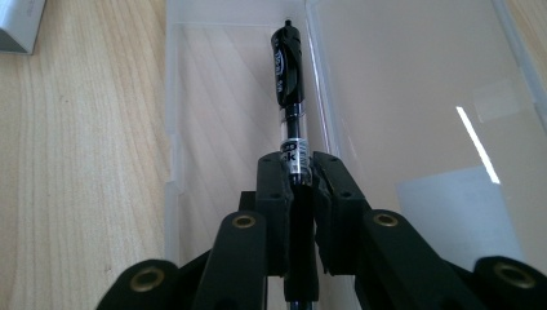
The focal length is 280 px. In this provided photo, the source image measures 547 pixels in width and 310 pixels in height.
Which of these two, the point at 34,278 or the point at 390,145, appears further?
the point at 390,145

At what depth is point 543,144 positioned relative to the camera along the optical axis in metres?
0.18

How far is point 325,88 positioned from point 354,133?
0.100 ft

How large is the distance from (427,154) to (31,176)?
0.20 meters

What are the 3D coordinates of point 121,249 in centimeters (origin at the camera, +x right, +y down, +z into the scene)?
(-6.4, 4.1, 11.9)

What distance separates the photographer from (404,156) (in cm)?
15.6

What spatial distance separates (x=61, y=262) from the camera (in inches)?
4.48

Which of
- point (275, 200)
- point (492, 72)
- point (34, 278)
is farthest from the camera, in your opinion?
point (492, 72)

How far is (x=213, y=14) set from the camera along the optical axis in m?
0.16

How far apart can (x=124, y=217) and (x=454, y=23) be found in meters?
0.24

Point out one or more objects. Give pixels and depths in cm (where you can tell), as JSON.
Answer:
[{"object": "open clear case", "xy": [414, 116]}, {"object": "black pen", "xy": [288, 71], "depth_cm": 9.7}]

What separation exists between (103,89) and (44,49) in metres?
0.04

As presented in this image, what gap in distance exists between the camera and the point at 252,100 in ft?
0.49

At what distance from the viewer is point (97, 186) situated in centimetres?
12.5

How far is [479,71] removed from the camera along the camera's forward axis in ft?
0.61

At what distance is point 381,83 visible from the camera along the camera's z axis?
0.17 meters

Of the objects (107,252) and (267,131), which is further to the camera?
(267,131)

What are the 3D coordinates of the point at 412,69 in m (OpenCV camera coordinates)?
(0.088, -0.054, 0.176)
